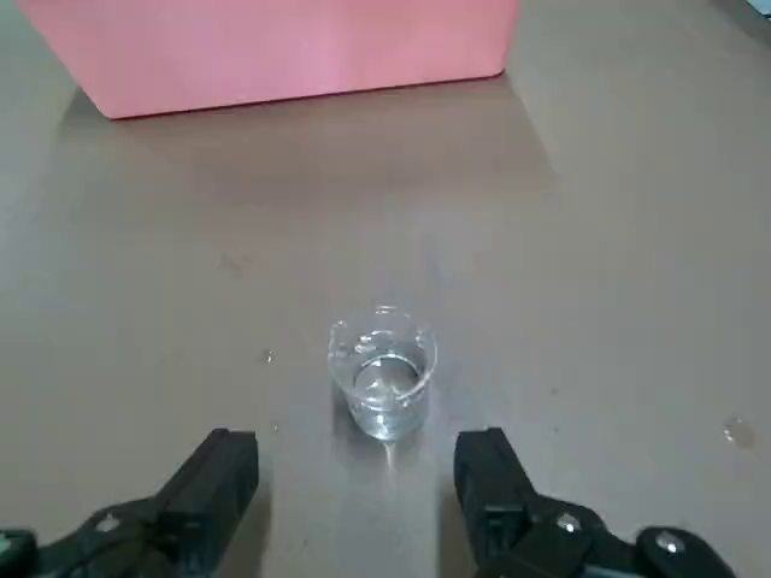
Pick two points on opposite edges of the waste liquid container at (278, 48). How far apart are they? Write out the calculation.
Actual span ≈ 29.7 cm
Edge pixels: (59, 59), (505, 59)
Span in pixels = 505 − 59 = 446 px
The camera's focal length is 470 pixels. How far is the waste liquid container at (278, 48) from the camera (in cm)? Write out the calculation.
Depth = focal length × actual span ÷ span in pixels = 470 × 29.7 ÷ 446 = 31.3 cm
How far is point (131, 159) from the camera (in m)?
0.312
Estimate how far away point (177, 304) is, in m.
0.240
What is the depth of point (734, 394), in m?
0.196
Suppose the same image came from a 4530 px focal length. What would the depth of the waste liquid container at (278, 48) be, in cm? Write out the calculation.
Depth = focal length × actual span ÷ span in pixels = 4530 × 29.7 ÷ 446 = 301.7 cm
